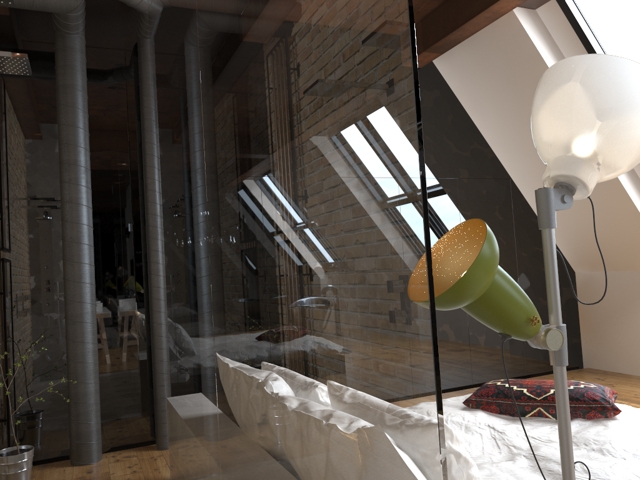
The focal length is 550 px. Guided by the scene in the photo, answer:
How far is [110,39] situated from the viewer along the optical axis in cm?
420

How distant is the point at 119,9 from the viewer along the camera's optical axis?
13.9ft

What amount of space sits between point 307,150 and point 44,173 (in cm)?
342

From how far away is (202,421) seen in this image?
2304mm

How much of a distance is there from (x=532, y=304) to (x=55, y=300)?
3716mm

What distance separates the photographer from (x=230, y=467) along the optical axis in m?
1.88

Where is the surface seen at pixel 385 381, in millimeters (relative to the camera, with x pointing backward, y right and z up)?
(-888, 106, -227)

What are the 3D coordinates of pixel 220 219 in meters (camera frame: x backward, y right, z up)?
(-1.88, -0.34, 0.07)

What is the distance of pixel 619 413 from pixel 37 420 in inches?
142

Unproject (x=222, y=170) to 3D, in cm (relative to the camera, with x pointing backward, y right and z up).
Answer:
(-184, -32, 23)

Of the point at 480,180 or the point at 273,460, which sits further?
the point at 480,180

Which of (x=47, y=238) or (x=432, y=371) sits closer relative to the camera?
(x=432, y=371)

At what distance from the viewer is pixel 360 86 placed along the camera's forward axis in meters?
0.93

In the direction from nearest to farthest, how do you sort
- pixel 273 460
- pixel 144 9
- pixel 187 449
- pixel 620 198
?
pixel 273 460 → pixel 187 449 → pixel 144 9 → pixel 620 198

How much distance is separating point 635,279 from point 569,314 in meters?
0.79

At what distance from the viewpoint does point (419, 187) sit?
2.57ft

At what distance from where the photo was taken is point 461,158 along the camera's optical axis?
17.8 feet

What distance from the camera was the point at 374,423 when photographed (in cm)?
93

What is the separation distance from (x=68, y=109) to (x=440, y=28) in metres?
3.01

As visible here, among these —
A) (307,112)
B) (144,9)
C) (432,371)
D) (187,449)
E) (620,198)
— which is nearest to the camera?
(432,371)

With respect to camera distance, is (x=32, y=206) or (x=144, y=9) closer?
(x=144, y=9)

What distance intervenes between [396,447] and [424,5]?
14.8 feet

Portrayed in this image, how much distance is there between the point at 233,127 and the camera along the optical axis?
1687mm
